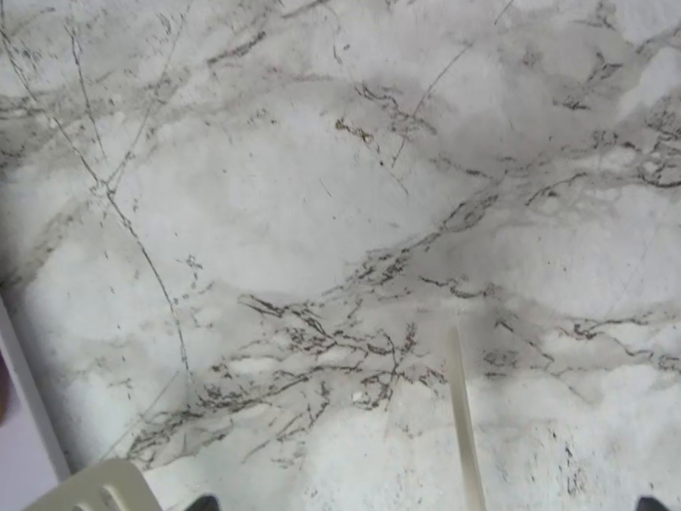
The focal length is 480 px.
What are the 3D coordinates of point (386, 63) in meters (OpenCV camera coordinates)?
(0.023, -0.084, 0.223)

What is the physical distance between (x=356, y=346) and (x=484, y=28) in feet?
0.486

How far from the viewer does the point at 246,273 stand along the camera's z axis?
0.223 metres

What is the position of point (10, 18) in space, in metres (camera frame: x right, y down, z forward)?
(-0.158, -0.110, 0.272)

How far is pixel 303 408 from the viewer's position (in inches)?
8.19

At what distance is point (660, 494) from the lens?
169 millimetres

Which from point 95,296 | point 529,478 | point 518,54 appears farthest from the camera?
point 95,296

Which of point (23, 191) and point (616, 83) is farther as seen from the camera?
point (23, 191)

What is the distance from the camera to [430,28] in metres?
0.221

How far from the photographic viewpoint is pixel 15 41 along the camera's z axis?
10.61 inches

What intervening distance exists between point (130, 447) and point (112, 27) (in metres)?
0.185

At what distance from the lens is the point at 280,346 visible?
8.44 inches

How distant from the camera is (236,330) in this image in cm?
22.0

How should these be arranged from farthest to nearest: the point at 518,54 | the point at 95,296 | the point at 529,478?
the point at 95,296, the point at 518,54, the point at 529,478

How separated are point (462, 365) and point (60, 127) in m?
0.214

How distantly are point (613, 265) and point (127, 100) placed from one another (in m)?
0.234

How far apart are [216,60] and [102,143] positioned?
6.4cm

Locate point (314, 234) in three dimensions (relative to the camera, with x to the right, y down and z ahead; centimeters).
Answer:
(-0.9, -0.9, 21.9)

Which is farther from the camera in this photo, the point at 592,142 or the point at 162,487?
the point at 162,487

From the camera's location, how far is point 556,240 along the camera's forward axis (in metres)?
0.193

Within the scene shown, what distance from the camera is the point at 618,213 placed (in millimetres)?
188

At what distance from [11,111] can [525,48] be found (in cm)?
24.5

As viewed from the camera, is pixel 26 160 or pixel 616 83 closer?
pixel 616 83
